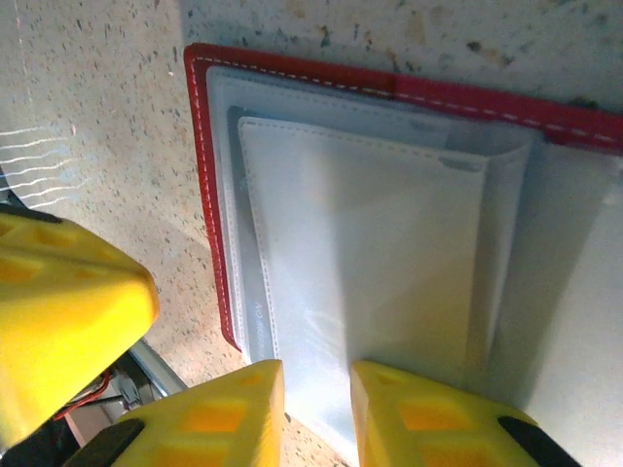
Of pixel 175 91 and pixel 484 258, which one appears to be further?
pixel 175 91

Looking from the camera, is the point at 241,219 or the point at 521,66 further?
the point at 241,219

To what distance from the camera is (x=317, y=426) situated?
4.52 inches

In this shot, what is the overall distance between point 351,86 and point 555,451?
0.218 ft

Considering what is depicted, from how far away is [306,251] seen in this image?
0.288 feet

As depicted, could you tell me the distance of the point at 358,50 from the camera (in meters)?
0.069

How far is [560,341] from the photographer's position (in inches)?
2.34

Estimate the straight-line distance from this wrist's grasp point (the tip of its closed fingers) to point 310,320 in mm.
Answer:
14

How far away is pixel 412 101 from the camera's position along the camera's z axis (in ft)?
0.206

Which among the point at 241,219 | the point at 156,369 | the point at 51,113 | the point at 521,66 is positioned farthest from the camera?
the point at 156,369

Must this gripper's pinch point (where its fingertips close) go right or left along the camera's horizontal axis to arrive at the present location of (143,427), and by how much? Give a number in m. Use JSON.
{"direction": "left", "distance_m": 0.029}

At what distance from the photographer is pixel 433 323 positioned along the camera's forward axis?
72 millimetres

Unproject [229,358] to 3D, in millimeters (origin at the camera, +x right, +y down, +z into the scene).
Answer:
(-37, 53, 168)

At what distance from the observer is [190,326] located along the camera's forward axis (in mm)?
188

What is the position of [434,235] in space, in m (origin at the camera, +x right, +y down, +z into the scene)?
(0.021, 0.000, 0.065)

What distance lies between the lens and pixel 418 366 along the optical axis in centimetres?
7.9

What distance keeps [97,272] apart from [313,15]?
0.245ft

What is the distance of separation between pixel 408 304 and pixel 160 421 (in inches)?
1.92

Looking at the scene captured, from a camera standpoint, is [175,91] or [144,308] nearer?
[144,308]

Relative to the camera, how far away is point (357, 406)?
8.4 centimetres

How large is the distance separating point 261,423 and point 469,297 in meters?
0.041

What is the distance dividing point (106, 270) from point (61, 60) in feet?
0.476

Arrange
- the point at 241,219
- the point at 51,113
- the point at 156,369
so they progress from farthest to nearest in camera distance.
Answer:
the point at 156,369 > the point at 51,113 > the point at 241,219

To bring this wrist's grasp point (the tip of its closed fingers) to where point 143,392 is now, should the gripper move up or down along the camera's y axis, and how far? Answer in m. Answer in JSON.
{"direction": "down", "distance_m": 0.092}

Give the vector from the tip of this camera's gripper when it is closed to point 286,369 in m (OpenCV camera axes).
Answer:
(-0.009, 0.005, 0.021)

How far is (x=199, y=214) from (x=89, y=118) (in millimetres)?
95

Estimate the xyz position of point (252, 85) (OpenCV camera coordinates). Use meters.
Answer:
(-0.013, -0.032, 0.081)
